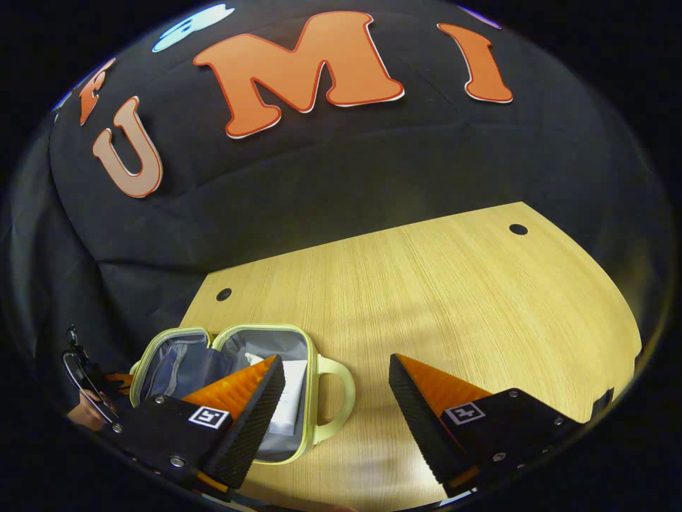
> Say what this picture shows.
A wide-angle view past two gripper jaws shows an open pale yellow case on a wooden table, with a dark cloth behind it decorated with large letters.
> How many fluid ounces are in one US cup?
8 fluid ounces
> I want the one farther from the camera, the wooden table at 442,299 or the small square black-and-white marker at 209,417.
The wooden table.
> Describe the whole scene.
A light wooden table stands in front of a black cloth backdrop with large, mostly orange letters on it. A pale yellow case lies open at the left of the table, with a white item inside. Two black and orange gripper jaws reach in from the bottom of the fisheye view.
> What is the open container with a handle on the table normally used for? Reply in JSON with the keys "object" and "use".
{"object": "small pale yellow case", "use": "storing and carrying personal items"}
